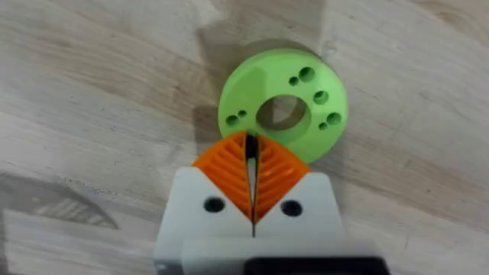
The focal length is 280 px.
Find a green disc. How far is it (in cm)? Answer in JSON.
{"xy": [306, 91], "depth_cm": 20.3}
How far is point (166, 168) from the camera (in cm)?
23.6
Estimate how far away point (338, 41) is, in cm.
19.4
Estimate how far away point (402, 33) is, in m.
0.19
